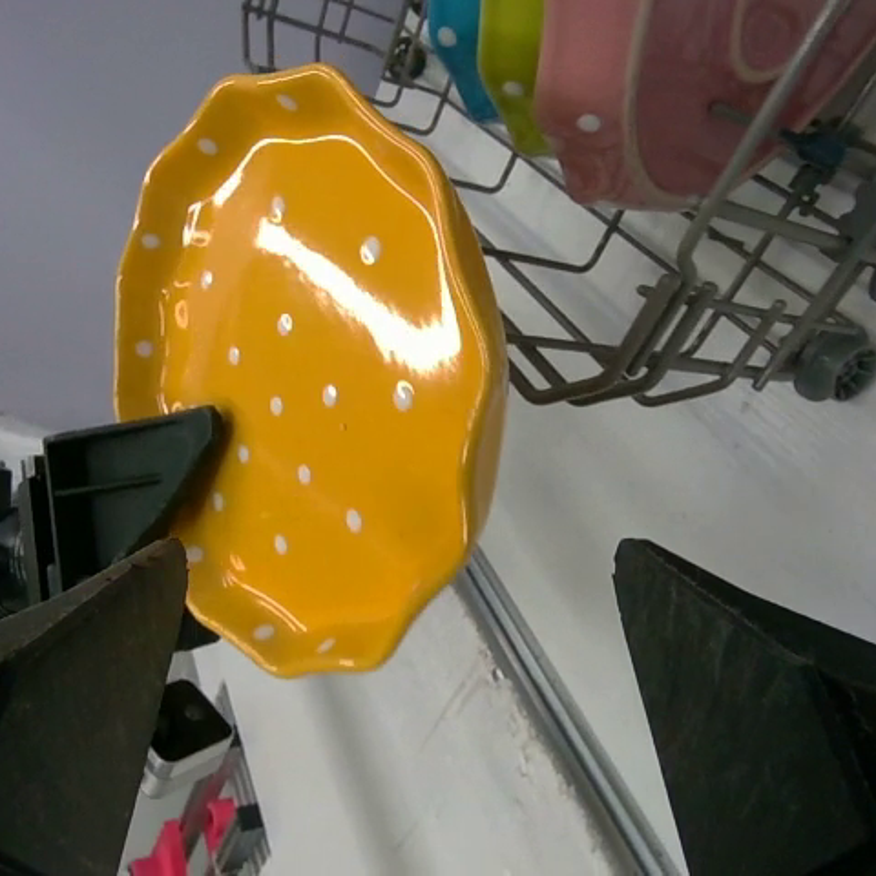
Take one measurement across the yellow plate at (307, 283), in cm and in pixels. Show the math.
Real size ≈ 18.2 cm
Opposite edges: (311, 66), (311, 670)
Size in pixels = 670 − 66 = 604 px
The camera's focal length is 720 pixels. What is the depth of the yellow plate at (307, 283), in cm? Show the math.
Distance from the camera = focal length × real size ÷ size in pixels = 720 × 18.2 ÷ 604 = 21.7 cm
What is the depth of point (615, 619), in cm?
41.9
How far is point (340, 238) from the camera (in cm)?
21.8
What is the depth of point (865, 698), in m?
0.067
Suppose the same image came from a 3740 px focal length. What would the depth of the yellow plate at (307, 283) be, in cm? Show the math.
Distance from the camera = focal length × real size ÷ size in pixels = 3740 × 18.2 ÷ 604 = 112.7 cm
